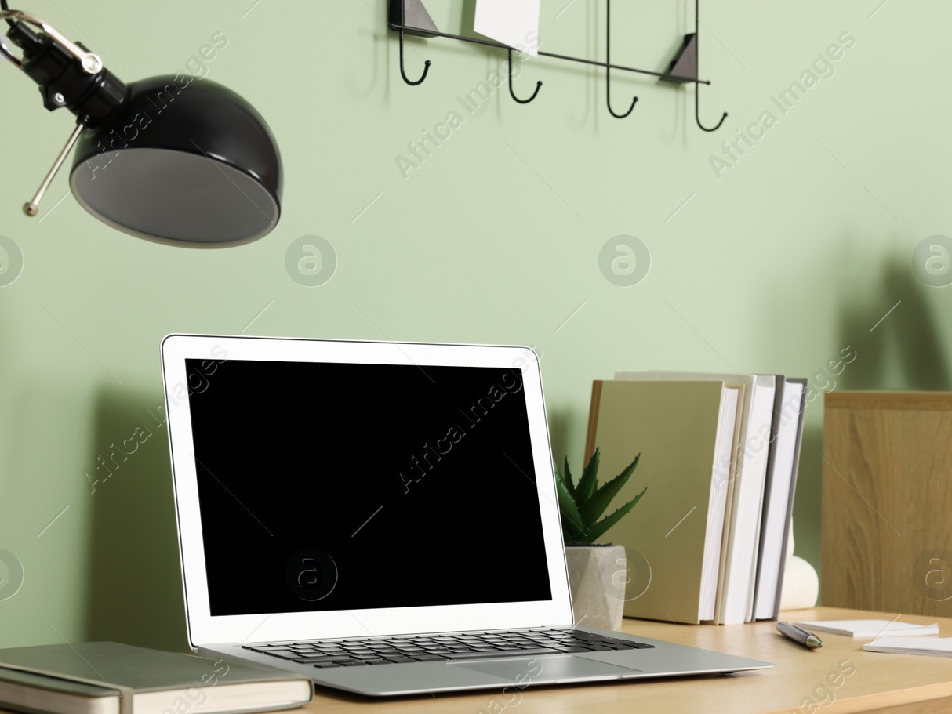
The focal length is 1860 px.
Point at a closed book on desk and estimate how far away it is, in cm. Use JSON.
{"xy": [118, 683], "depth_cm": 107.2}
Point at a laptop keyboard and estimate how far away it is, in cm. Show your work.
Pixel: (443, 648)
Edges: (248, 648), (650, 645)
Size in the image = √((650 - 248)² + (648 - 645)²) = 402 px
True size ≈ 27.2 cm
Distance from the camera = focal length · true size / size in the image = 1860 · 27.2 / 402 = 125.9 cm
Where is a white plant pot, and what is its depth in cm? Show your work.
Pixel: (597, 585)
Edges: (593, 545), (601, 628)
Size in the image = √((601 - 593)² + (628 - 545)²) = 83 px
True size ≈ 6.3 cm
Distance from the camera = focal length · true size / size in the image = 1860 · 6.3 / 83 = 141.2 cm
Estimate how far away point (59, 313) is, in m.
1.316
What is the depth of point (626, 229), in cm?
167.3
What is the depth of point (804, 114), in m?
1.840
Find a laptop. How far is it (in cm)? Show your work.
Pixel: (383, 520)
Edges: (167, 405), (769, 666)
Size in the image = √((769 - 167)² + (666 - 405)²) = 656 px
True size ≈ 46.4 cm
Distance from the camera = focal length · true size / size in the image = 1860 · 46.4 / 656 = 131.6 cm
